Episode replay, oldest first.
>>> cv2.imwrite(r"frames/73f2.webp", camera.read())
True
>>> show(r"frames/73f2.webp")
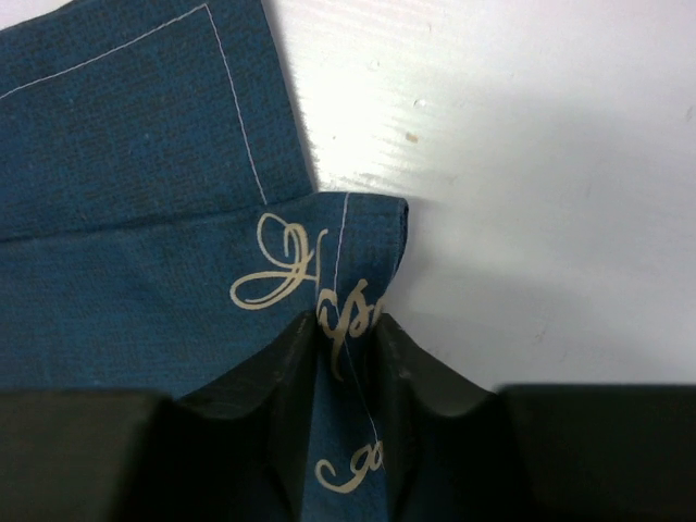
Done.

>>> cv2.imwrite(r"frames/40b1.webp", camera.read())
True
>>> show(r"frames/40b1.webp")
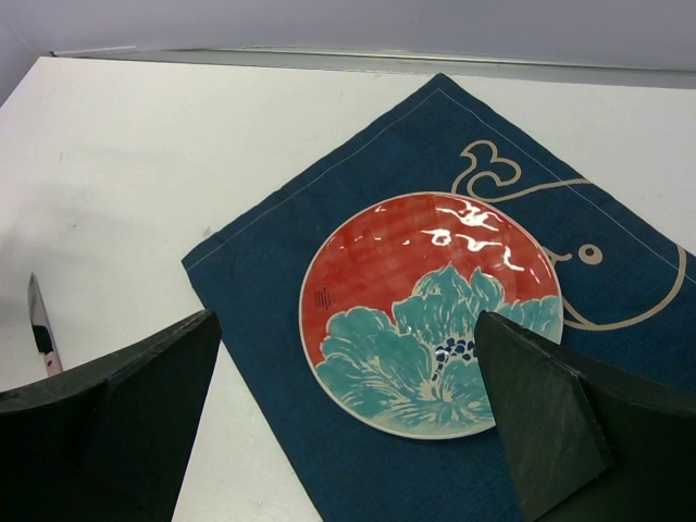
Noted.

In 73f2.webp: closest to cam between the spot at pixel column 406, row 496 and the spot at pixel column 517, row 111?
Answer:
The spot at pixel column 406, row 496
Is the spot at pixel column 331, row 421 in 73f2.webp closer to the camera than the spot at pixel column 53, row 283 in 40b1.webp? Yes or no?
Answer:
Yes
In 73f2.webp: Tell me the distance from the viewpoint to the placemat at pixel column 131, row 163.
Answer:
14.4 cm
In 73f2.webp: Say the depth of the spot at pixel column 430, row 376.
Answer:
8.6 cm
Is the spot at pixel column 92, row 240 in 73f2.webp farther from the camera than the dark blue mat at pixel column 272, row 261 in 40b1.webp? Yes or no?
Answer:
No
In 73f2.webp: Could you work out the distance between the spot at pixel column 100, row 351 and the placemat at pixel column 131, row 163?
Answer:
7.1 cm
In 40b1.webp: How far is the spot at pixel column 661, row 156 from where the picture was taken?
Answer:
39.5 cm
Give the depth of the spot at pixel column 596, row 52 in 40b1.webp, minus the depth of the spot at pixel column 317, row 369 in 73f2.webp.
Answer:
32.6 cm
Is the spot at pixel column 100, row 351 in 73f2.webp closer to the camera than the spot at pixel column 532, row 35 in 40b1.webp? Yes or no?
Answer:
Yes
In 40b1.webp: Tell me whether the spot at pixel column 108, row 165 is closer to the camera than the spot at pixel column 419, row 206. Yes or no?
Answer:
No
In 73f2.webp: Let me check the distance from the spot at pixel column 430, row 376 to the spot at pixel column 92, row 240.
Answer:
12.7 cm
